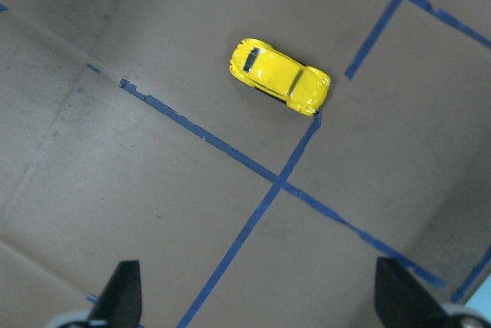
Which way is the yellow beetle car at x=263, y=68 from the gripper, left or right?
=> right
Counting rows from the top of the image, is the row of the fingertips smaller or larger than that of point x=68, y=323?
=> smaller
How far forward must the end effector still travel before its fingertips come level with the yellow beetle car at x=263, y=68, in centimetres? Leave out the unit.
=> 23.5
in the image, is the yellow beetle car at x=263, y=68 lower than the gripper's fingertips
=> no
